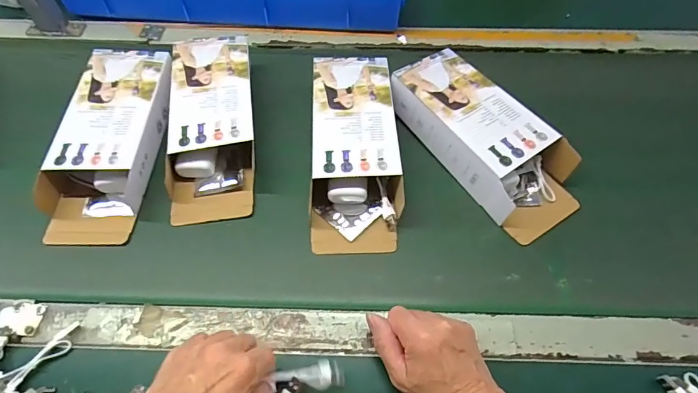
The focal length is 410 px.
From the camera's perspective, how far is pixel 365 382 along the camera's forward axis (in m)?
0.373

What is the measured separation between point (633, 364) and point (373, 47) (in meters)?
0.503

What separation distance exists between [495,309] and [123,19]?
667mm

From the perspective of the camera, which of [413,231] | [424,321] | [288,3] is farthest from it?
[288,3]

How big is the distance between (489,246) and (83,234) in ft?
1.457

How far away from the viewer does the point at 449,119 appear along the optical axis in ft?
1.561

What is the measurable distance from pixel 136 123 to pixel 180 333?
0.246m

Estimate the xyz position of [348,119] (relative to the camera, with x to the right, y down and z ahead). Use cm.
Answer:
(0.0, -9.0, 47.9)

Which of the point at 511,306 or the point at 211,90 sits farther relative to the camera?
the point at 211,90

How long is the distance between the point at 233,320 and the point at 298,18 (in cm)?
43.6

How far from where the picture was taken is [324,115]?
0.481 metres

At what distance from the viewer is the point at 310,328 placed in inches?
15.80

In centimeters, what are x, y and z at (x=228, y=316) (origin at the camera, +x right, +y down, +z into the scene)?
(-12.0, 12.0, 40.7)

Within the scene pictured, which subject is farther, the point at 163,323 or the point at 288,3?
the point at 288,3

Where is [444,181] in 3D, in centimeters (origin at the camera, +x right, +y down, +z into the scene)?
(11.5, -1.9, 49.1)

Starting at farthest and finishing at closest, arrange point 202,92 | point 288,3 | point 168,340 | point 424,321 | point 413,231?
point 288,3 → point 202,92 → point 413,231 → point 168,340 → point 424,321

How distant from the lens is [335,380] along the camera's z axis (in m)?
0.361

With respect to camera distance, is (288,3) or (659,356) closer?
(659,356)

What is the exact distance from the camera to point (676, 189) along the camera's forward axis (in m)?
0.699

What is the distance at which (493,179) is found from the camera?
445mm

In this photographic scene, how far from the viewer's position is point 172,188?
1.563ft

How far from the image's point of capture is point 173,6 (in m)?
0.624

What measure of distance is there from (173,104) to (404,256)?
32.5 centimetres
